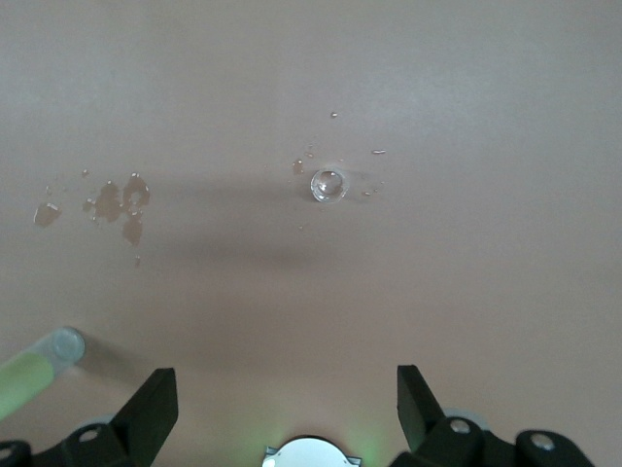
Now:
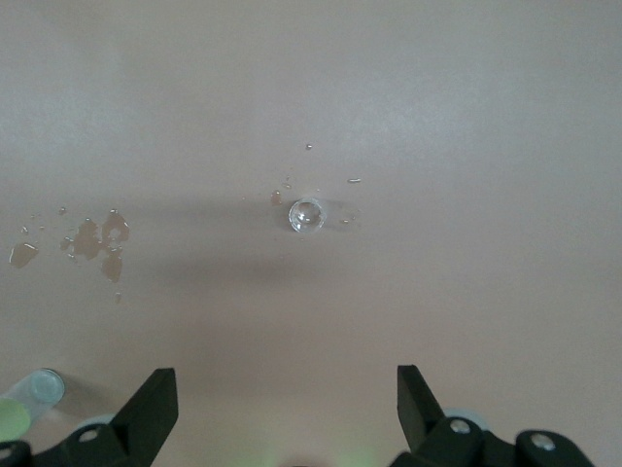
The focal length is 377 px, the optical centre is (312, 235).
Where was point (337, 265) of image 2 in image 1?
[357, 237]
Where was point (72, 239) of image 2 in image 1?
[94, 202]
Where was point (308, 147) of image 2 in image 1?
[333, 115]
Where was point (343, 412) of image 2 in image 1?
[355, 384]
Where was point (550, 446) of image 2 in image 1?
on the gripper
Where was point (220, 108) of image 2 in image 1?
[244, 72]
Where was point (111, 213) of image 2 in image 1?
[132, 177]
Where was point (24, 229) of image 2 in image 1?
[48, 189]
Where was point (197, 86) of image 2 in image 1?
[222, 48]
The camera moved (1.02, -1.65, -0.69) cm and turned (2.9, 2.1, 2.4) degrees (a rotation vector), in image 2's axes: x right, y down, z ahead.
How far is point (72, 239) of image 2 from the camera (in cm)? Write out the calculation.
Match in image 1: (94, 202)
Lens distortion: small
Without the rotation = (94, 202) rotated by (-2.9, -2.1, -2.4) degrees = (75, 230)
Disparity in y = 230 - 239 = -9 px, too small to triangulate
Depth ≈ 63.0 cm
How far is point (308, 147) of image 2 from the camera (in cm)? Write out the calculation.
Match in image 1: (333, 115)
Lens distortion: small
Without the rotation = (333, 115) rotated by (-2.9, -2.1, -2.4) degrees = (314, 135)
Disparity in y = 135 - 147 = -12 px
Pixels from centre = 135 - 235 = -100 px
Depth = (focal length * move down - pixels from centre * move ahead) / disparity = (377 * (-1.65) - (-100) * (-0.69)) / (-12) = (-622.05 - 69) / (-12) = -691.05 / (-12) = 57.6 cm
